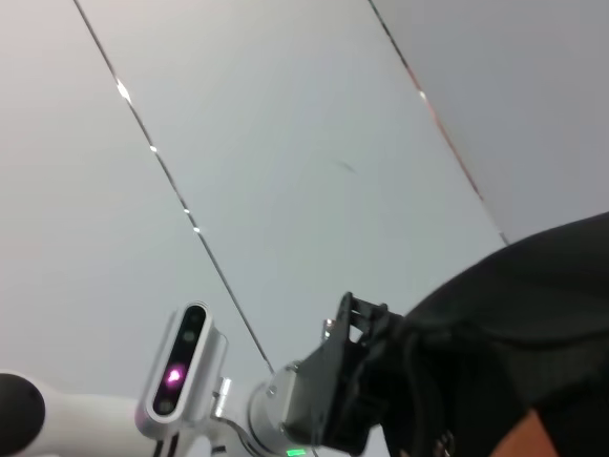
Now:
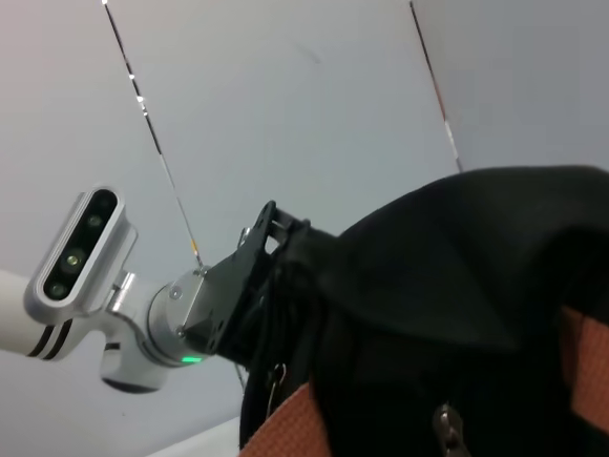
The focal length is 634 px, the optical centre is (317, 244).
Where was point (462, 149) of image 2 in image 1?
[503, 223]
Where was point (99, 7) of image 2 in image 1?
[151, 158]
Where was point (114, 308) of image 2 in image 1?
[217, 414]
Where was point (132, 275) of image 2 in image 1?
[228, 380]
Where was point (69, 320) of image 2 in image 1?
[177, 432]
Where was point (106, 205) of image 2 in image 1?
[196, 319]
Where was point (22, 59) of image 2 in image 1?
[89, 214]
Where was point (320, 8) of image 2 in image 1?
[345, 122]
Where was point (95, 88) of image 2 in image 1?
[155, 228]
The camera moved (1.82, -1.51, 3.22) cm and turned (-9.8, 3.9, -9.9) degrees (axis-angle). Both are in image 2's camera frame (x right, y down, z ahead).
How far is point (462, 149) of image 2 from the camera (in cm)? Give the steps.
Match in image 1: (503, 223)
Lens distortion: small
Without the rotation = (503, 223) rotated by (9.8, -3.9, 9.9) degrees = (470, 144)
Parallax in x = 470 - 462 = 8 px, too small to triangulate
Depth ≈ 92.5 cm
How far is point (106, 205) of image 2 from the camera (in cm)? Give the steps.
Match in image 1: (196, 319)
Lens distortion: small
Without the rotation = (196, 319) rotated by (9.8, -3.9, 9.9) degrees = (149, 185)
Parallax in x = 149 - 106 = 43 px
Pixels from centre = 149 - 317 = -168 px
Depth = (focal length × move right - pixels from centre × move ahead) / parallax = (634 × 1.82 - (-168) × 3.22) / 43 = (1153.88 - (-540.96)) / 43 = 1694.84 / 43 = 39.4 cm
